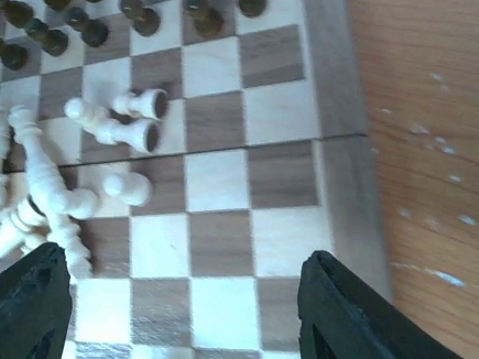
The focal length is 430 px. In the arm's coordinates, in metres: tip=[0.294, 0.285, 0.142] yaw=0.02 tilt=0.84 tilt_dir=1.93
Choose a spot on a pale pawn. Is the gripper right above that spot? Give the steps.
Pale pawn: pixel (150, 104)
Where the gripper would land: (273, 257)
Gap right in the picture ≈ -0.053 m
Gap up in the picture ≈ 0.072 m
Picture right, in the arm's axes = (cos(yaw), sin(yaw)) = (cos(0.02), sin(0.02)) = (1.000, 0.020)
Picture up, in the arm's axes = (-sin(yaw), cos(yaw)) = (-0.020, 1.000)
Move = gap right · picture right + gap up · picture up = -0.053 · (1.000, 0.020) + 0.072 · (-0.020, 1.000) = (-0.054, 0.071) m
New position = tip + move = (0.294, 0.285) + (-0.054, 0.071) = (0.240, 0.356) m
Distance to move = √((-0.054)² + 0.071²) = 0.089 m
Lined up (within 0.02 m)? 0.089 ≥ 0.02, so no
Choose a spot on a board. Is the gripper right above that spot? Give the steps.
Board: pixel (260, 170)
Where the gripper would land: (273, 257)
Gap right in the picture ≈ -0.004 m
Gap up in the picture ≈ 0.039 m
Picture right, in the arm's axes = (cos(yaw), sin(yaw)) = (cos(0.02), sin(0.02)) = (1.000, 0.020)
Picture up, in the arm's axes = (-sin(yaw), cos(yaw)) = (-0.020, 1.000)
Move = gap right · picture right + gap up · picture up = -0.004 · (1.000, 0.020) + 0.039 · (-0.020, 1.000) = (-0.005, 0.039) m
New position = tip + move = (0.294, 0.285) + (-0.005, 0.039) = (0.289, 0.324) m
Distance to move = √((-0.005)² + 0.039²) = 0.039 m
Lined up (within 0.02 m)? 0.039 ≥ 0.02, so no
